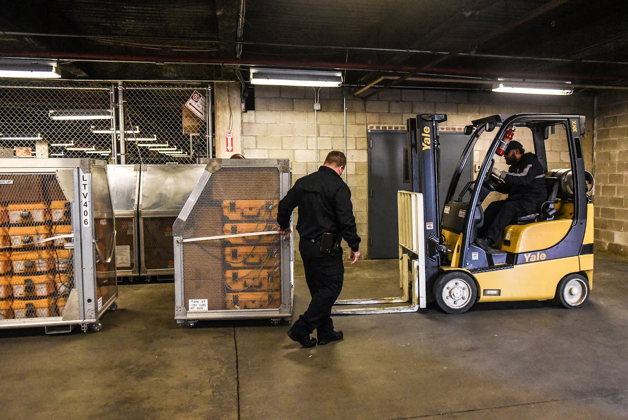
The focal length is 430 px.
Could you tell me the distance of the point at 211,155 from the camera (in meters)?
8.05

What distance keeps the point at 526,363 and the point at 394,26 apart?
5.00 meters

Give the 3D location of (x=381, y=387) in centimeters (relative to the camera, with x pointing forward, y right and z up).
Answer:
(339, 53, -141)

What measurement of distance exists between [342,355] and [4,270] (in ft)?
11.7

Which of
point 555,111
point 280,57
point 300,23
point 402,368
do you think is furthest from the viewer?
point 555,111

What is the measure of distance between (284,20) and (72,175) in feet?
12.1

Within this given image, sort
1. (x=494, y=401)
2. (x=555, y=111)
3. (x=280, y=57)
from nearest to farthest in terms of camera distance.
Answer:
(x=494, y=401)
(x=280, y=57)
(x=555, y=111)

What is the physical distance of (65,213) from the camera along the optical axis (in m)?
4.46

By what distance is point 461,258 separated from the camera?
5137 millimetres

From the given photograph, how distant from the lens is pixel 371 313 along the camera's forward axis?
5211 mm

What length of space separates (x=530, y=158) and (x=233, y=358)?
13.7 ft

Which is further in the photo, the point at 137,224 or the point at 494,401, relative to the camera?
the point at 137,224

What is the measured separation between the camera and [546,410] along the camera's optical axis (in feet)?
9.93

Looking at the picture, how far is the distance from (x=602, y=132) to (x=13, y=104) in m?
13.7

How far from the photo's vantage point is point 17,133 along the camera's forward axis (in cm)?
1411

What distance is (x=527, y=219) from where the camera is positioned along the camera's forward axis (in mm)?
5273

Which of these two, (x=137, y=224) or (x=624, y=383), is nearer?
(x=624, y=383)

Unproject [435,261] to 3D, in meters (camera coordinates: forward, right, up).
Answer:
(5.27, 1.50, -0.63)

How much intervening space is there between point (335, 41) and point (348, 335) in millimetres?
5053

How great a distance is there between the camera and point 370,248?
8.62 metres

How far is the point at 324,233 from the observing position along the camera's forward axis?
402 centimetres

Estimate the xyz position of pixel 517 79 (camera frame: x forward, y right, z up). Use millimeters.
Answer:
(7406, 3533, 2266)

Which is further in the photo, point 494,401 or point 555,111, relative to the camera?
point 555,111
